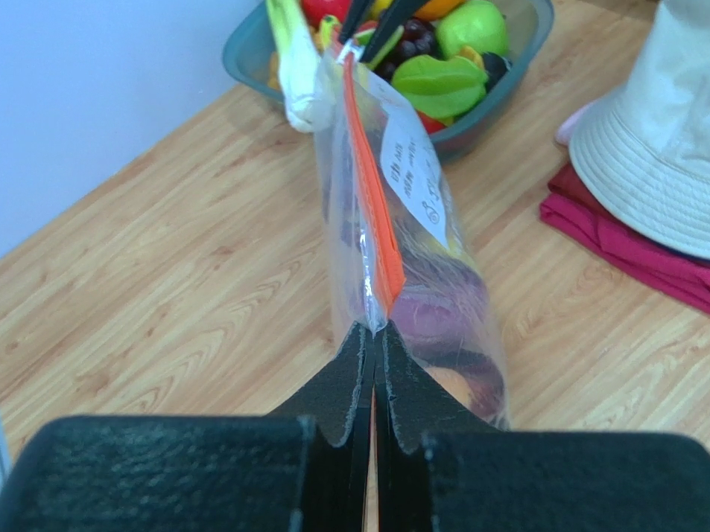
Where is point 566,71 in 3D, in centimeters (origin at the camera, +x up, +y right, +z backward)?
(21.9, 23.7, -53.1)

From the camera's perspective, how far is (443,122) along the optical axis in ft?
1.520

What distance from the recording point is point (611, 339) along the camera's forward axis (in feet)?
1.244

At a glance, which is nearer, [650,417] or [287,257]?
[650,417]

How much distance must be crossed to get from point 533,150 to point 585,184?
9.5cm

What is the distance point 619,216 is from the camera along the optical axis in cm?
38.6

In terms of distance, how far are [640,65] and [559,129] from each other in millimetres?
109

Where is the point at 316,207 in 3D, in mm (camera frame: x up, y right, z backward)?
(65, -42, -539)

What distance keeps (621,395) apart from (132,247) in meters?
0.540

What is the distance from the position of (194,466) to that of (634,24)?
2.190ft

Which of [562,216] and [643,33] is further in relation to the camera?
[643,33]

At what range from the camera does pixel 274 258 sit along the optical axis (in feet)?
1.707

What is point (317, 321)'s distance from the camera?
46.7 centimetres

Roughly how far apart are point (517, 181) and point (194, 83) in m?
0.450

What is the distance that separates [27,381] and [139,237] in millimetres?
195

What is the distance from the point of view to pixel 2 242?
25.43 inches

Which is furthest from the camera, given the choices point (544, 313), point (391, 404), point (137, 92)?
point (137, 92)

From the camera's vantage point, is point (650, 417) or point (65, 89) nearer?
point (650, 417)

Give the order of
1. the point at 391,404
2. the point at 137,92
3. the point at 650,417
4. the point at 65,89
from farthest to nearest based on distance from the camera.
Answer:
the point at 137,92, the point at 65,89, the point at 650,417, the point at 391,404

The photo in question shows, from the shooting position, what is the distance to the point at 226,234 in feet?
1.828

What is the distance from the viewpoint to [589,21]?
55.8cm

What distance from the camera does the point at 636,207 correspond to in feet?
1.235

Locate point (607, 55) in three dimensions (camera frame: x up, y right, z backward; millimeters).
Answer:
(235, 282, -524)
